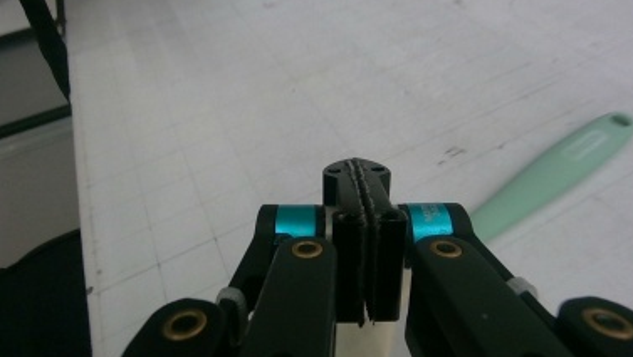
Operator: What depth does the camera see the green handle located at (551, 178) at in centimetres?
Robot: 15.1
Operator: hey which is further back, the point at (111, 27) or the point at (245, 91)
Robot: point at (111, 27)
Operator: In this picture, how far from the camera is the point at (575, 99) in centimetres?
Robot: 18.2
